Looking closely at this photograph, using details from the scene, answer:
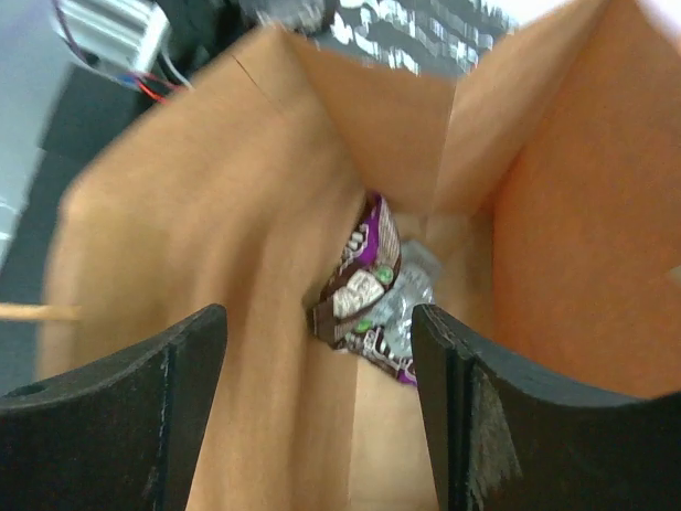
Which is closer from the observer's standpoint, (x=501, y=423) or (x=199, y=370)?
(x=501, y=423)

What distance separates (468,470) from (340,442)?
10.35 inches

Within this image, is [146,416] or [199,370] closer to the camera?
[146,416]

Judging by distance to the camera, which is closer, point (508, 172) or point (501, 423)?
point (501, 423)

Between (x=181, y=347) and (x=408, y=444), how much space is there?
0.317 metres

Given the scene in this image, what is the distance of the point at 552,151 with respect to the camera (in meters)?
0.243

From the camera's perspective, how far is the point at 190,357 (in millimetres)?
109

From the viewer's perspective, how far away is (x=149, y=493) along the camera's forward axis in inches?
3.32

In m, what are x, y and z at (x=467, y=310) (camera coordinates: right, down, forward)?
(0.105, 0.046, 0.359)

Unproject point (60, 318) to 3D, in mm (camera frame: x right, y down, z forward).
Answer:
(-87, 20, 134)

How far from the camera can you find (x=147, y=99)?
0.308m

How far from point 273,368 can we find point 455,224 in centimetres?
20.4

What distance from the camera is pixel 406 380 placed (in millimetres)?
357

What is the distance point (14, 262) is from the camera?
0.847 ft

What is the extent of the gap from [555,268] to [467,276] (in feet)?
0.384

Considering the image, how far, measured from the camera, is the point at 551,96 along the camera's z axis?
0.238 m

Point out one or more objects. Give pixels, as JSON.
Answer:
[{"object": "bag", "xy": [243, 214]}]

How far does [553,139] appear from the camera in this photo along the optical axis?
241 millimetres
